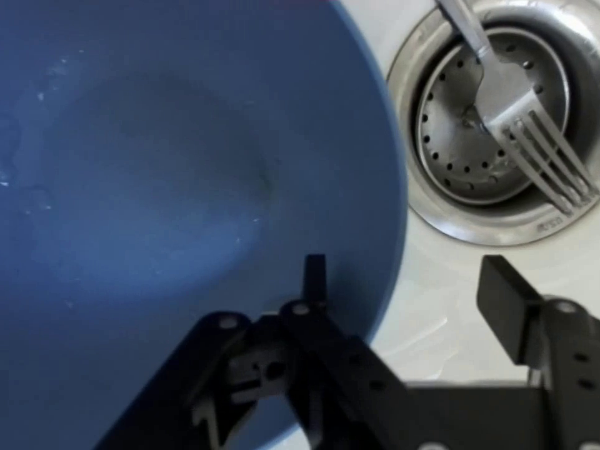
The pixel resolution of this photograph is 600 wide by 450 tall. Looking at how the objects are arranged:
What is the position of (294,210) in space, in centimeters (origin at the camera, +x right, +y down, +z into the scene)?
(-0.2, -0.6, 19.4)

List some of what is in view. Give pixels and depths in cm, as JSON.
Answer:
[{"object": "bowl", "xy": [156, 175], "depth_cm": 20.6}, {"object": "fork", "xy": [507, 93], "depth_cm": 19.3}, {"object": "drain", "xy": [450, 144], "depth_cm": 20.4}]

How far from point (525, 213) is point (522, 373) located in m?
0.08

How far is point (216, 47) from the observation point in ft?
0.58

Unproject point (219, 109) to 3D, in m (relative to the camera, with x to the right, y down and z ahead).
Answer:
(-0.034, -0.049, 0.197)

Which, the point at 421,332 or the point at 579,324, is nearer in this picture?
the point at 579,324

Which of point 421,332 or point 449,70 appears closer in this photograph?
point 449,70

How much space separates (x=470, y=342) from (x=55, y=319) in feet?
0.61

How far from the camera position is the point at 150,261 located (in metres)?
0.21

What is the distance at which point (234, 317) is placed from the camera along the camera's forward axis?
0.12m

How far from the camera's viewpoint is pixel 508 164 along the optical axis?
0.20 metres

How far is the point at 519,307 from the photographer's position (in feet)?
0.43

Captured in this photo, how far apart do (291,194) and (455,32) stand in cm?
9.6

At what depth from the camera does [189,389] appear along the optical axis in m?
0.09

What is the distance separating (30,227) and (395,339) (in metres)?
0.17

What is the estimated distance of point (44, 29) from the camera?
18.0cm

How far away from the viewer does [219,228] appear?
210mm

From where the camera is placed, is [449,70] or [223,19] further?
[449,70]
